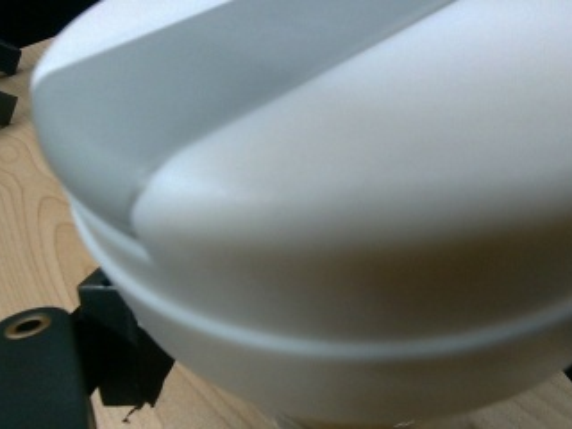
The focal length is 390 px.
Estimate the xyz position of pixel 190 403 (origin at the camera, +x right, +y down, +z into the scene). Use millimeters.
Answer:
(-32, 63, 132)

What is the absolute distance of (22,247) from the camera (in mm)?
197

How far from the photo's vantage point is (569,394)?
0.372 ft

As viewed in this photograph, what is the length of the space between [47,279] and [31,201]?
2.54 inches

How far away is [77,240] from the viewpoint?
0.639 ft

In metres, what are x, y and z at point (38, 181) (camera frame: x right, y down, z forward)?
(-0.143, -0.019, 0.234)

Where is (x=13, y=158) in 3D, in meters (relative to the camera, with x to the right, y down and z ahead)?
(-0.171, -0.035, 0.255)

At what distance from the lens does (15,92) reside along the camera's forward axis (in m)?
0.326

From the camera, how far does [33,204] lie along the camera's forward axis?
22.0cm

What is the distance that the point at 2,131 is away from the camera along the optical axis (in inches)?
11.09

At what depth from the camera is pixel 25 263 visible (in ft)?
0.621

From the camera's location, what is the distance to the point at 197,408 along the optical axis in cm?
13.0

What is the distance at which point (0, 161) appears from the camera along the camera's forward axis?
254 mm
